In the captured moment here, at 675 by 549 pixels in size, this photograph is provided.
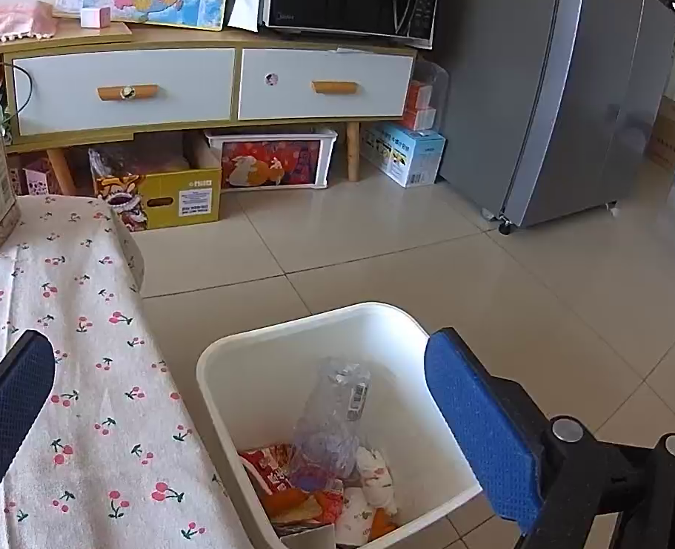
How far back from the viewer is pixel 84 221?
40.7 cm

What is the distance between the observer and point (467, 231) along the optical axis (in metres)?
1.199

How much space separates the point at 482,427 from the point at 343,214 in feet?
3.521

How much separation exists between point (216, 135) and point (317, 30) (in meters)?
0.348

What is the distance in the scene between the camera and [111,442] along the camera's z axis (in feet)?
0.799

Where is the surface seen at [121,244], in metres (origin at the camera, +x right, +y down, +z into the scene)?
(-0.209, -0.026, 0.410)

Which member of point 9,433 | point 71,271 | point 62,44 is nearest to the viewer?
point 9,433

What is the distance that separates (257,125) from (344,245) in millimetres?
347

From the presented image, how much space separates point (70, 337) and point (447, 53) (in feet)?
4.133

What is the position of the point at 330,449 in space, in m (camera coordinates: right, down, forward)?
(-0.001, 0.197, 0.492)

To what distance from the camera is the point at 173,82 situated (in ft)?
2.776

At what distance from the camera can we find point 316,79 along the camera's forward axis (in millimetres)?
1009

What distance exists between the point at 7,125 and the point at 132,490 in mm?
826

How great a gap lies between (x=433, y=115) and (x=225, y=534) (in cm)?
129.6

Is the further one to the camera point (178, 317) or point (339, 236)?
point (339, 236)

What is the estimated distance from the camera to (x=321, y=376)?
0.467 meters

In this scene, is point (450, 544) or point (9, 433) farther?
point (450, 544)

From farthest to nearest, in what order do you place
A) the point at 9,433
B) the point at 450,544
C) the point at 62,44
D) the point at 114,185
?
the point at 114,185, the point at 62,44, the point at 450,544, the point at 9,433

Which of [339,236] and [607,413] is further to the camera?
[339,236]

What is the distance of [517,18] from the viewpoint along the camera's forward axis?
0.972m

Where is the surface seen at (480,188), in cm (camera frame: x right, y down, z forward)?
(41.7, -23.2, 125.5)

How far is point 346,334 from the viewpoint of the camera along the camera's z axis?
47.0 cm

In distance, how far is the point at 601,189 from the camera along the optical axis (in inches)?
53.63
